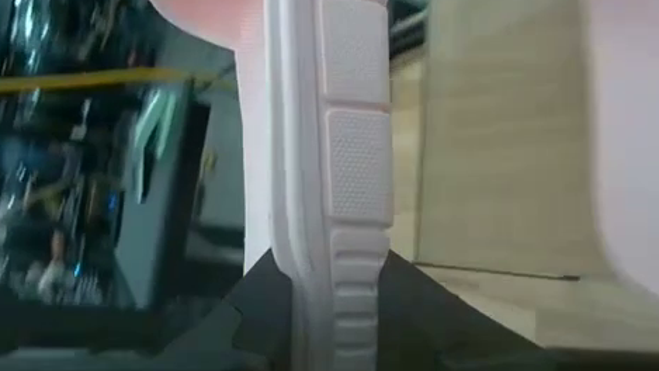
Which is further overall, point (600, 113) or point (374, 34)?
point (600, 113)

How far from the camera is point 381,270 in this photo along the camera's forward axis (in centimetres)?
9.0

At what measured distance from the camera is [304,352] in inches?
3.47

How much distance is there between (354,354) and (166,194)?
2.640ft

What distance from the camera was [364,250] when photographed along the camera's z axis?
91mm

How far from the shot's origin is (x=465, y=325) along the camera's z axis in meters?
0.07

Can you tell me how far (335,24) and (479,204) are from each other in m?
0.16

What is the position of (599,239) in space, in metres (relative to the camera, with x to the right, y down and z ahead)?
(0.102, 0.021, 0.183)

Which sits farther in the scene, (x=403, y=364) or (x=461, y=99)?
(x=461, y=99)

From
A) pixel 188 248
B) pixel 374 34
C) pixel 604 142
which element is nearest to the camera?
pixel 374 34

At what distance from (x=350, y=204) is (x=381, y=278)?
0.01m

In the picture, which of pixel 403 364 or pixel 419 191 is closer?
pixel 403 364

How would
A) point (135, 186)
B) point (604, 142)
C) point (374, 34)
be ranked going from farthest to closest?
point (135, 186) > point (604, 142) > point (374, 34)

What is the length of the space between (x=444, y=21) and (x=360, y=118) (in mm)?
199

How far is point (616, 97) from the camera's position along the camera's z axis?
6.21 inches

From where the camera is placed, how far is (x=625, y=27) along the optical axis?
0.521 feet

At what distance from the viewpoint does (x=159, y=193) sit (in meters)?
0.86

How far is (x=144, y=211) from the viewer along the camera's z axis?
948 millimetres

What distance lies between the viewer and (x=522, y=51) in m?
0.22

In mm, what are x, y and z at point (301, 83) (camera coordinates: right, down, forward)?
(-6, -20, 92)

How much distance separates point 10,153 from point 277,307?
3.77m

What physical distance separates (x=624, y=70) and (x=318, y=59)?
118 millimetres

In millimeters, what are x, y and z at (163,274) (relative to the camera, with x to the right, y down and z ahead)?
(-311, 168, 832)
